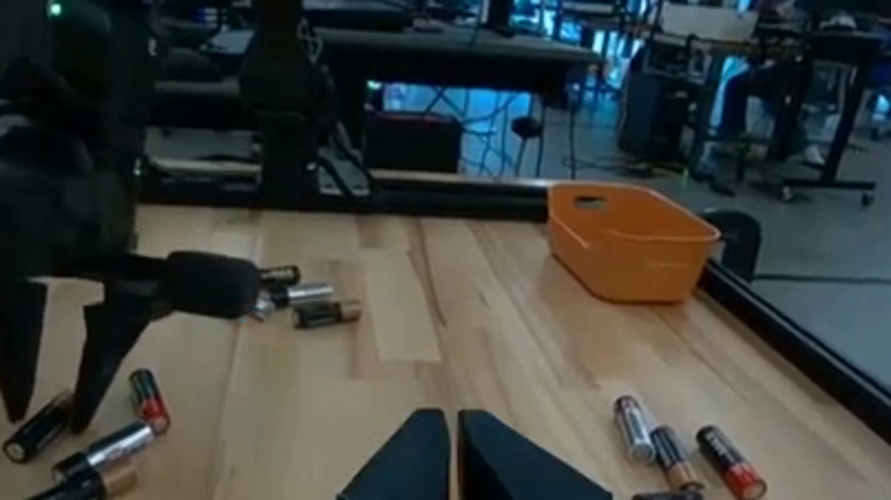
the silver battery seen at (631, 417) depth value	40 cm
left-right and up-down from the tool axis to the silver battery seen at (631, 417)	right: 13 cm, down: 14 cm
